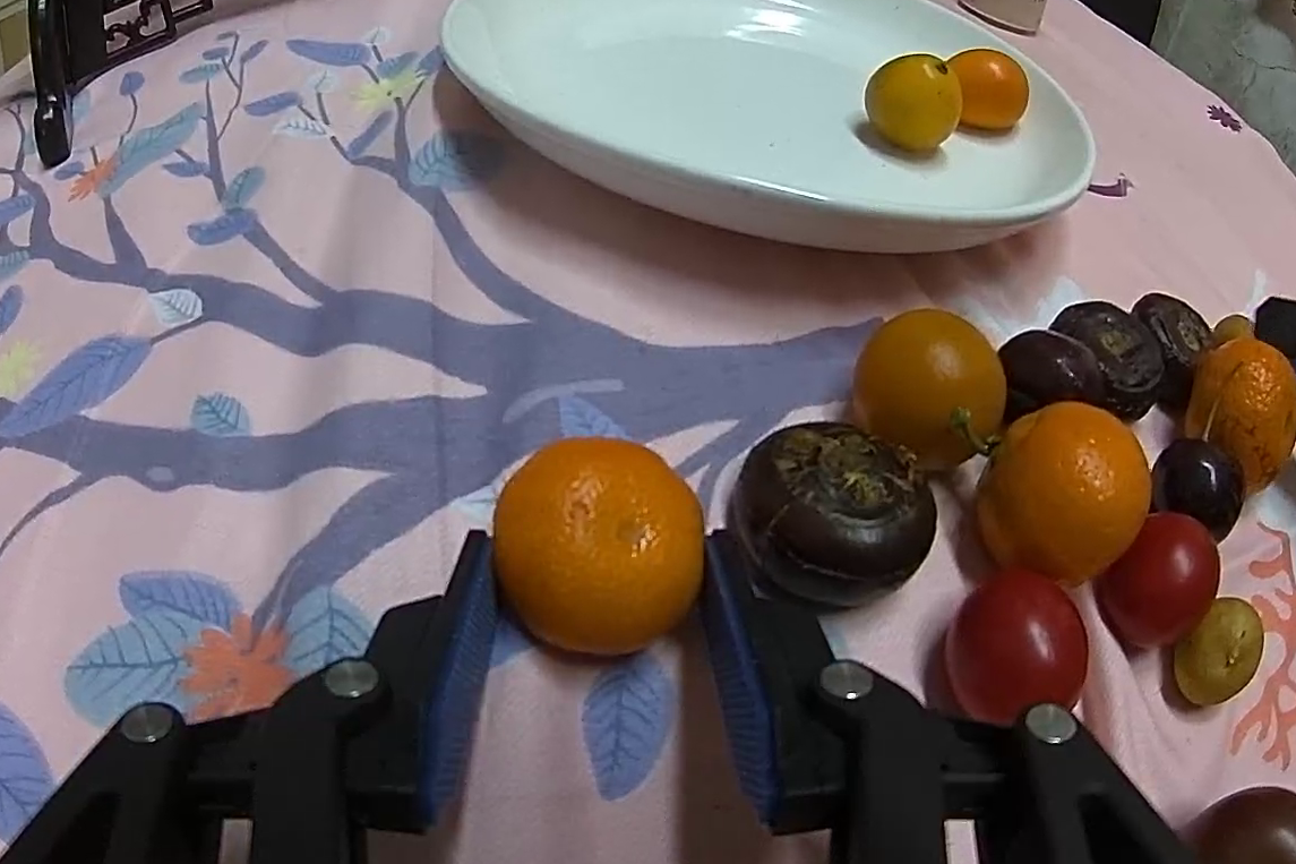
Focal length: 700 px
From the camera's point of view, does the white plate at column 698, row 78 need to move closer or farther to get to the dark round fruit at column 831, row 513?
A. farther B. closer
B. closer
Is the orange at column 598, row 529 too wide to go between the gripper's fingers at their full opening of 1.7 centimetres?
A. Yes B. No
A. Yes
In the wrist camera image, which vertical direction is the white plate at column 698, row 78 from the dark round fruit at column 831, row 513? Choose down or up.
A. up B. down
A. up
Is the white plate at column 698, row 78 at a smaller or larger distance from the camera than the orange at column 598, row 529? Choose closer or farther.
A. closer B. farther
B. farther
When the orange at column 598, row 529 is moved to the white plate at column 698, row 78, is the motion up or down in the image?
A. down B. up
B. up
